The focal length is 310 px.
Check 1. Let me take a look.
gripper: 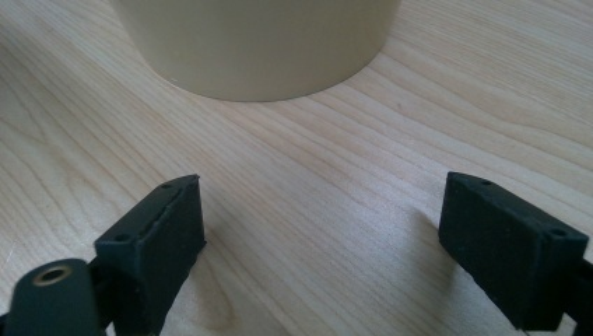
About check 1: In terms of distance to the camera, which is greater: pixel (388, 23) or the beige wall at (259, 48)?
As for pixel (388, 23) and the beige wall at (259, 48), the farther away is pixel (388, 23).

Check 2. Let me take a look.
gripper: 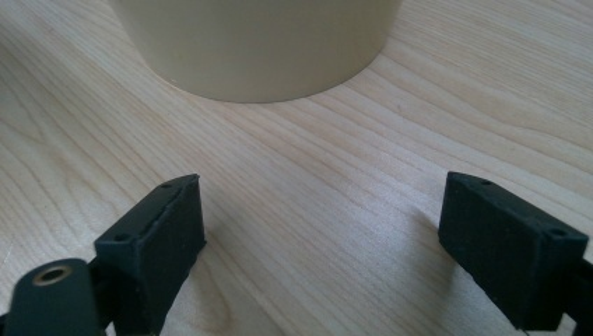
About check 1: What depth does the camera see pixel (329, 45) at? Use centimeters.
The camera is separated from pixel (329, 45) by 11.5 cm.

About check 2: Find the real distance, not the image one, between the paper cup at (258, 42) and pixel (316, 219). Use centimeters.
Going straight from the paper cup at (258, 42) to pixel (316, 219) covers 6.4 cm.

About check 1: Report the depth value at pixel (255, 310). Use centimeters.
The distance from the camera to pixel (255, 310) is 9.2 cm.

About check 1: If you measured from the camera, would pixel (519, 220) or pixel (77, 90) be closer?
For pixel (519, 220) versus pixel (77, 90), closer to the camera is pixel (519, 220).

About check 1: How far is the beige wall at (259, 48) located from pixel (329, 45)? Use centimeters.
The real-world distance between the beige wall at (259, 48) and pixel (329, 45) is approximately 2.7 cm.

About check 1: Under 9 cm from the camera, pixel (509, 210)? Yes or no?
yes

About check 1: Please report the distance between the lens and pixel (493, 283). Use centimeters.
Measured from the camera, pixel (493, 283) is 7.3 cm away.

